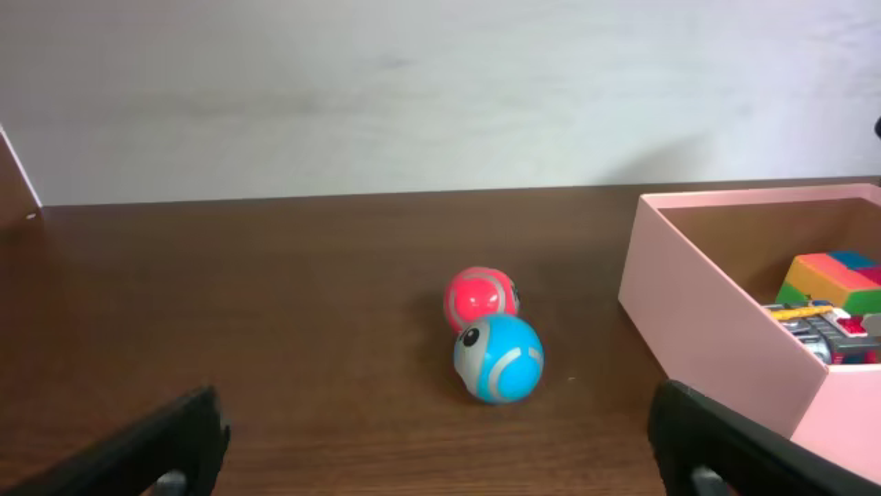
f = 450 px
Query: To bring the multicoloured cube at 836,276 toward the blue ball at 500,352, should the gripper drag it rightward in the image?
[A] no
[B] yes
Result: [A]
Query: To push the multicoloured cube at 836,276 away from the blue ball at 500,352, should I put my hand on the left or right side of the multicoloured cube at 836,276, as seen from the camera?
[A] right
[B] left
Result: [B]
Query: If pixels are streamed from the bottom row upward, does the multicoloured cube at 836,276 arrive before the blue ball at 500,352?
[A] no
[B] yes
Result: [A]
